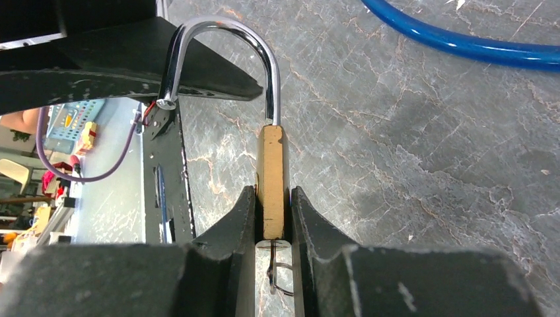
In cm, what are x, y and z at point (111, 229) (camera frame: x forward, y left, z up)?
(52.3, 30.7, -12.9)

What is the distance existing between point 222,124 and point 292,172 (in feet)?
0.463

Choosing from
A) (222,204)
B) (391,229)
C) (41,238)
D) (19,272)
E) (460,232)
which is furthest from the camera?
(41,238)

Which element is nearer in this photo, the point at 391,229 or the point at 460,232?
the point at 460,232

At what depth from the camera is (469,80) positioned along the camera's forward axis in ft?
0.578

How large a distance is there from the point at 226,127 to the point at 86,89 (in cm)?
22.7

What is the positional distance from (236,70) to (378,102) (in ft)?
0.394

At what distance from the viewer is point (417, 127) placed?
0.192 metres

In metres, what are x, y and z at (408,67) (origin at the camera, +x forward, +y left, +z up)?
(0.206, -0.094, 0.067)

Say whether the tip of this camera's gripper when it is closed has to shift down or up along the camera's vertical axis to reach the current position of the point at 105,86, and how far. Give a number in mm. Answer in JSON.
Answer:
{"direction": "up", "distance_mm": 49}

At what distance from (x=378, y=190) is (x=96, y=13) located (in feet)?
0.631

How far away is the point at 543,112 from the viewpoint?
14.8 centimetres

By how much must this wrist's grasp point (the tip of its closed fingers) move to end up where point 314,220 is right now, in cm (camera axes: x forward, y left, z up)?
(-5.3, -1.4, -0.4)

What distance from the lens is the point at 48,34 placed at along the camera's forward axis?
0.131 m

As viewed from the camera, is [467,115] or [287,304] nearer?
[467,115]

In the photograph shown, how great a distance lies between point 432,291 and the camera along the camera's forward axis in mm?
31

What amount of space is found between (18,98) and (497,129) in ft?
0.767

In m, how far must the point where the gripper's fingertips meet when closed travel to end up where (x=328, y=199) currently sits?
0.088

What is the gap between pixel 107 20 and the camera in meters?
0.139

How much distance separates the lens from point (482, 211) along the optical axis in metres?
0.156

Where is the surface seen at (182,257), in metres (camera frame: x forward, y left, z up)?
(0.034, 0.012, -0.012)

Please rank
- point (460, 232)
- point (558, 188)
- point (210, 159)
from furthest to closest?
point (210, 159)
point (460, 232)
point (558, 188)

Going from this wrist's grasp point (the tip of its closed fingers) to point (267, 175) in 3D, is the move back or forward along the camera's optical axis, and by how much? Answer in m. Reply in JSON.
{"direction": "back", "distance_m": 0.030}

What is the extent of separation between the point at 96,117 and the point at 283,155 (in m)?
0.863

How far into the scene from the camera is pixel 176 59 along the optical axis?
0.127 metres

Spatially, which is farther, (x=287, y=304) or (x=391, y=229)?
(x=287, y=304)

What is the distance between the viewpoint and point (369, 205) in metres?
0.202
